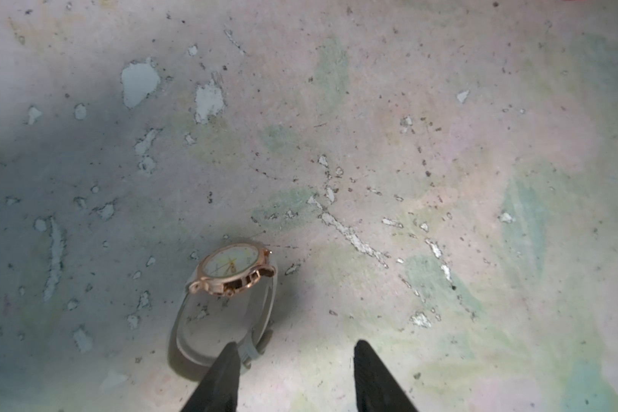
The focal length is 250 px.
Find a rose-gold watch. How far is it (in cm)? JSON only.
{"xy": [227, 302], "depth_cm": 12.7}
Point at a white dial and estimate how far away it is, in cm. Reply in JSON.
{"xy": [235, 259], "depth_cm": 11.7}
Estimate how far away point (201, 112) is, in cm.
12.3
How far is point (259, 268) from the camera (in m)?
0.12
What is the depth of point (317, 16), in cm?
12.2
